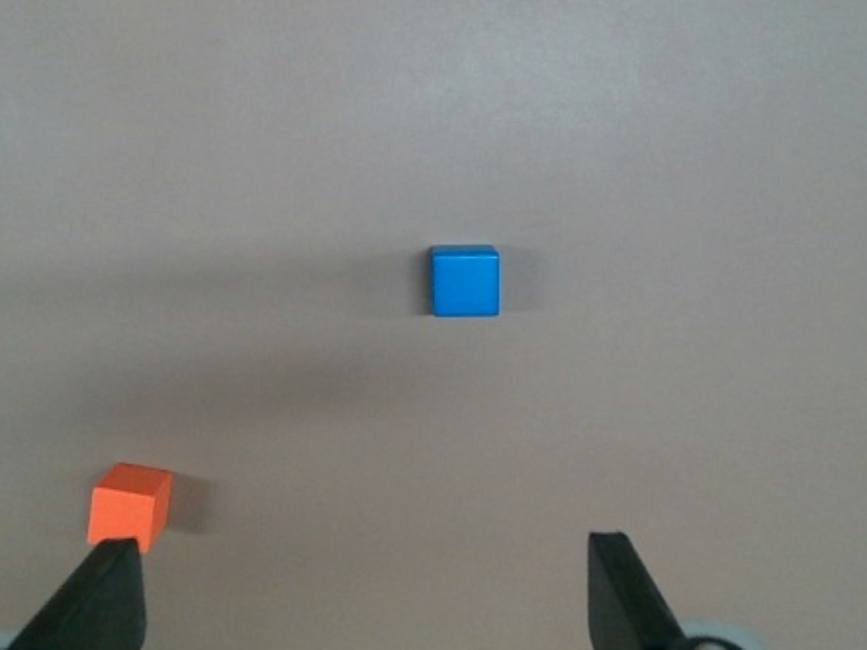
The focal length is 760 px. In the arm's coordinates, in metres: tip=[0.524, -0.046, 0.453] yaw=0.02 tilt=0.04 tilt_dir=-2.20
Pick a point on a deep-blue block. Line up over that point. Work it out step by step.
Deep-blue block: pixel (464, 280)
Spot straight below the gripper: (409, 262)
Gap right in the picture ≈ 0.043 m
Gap up in the picture ≈ -0.008 m
Picture right, in the arm's axes = (cos(yaw), sin(yaw)) = (cos(0.02), sin(0.02)) = (1.000, 0.020)
Picture up, in the arm's axes = (-sin(yaw), cos(yaw)) = (-0.020, 1.000)
Move = gap right × picture right + gap up × picture up = 0.043 × (1.000, 0.020) + (-0.008) × (-0.020, 1.000) = (0.043, -0.007) m
New position = tip + move = (0.524, -0.046) + (0.043, -0.007) = (0.567, -0.053) m
Distance to move = √(0.043² + (-0.007)²) = 0.044 m
Lined up to begin with (within 0.02 m)? 0.044 ≥ 0.02, so no
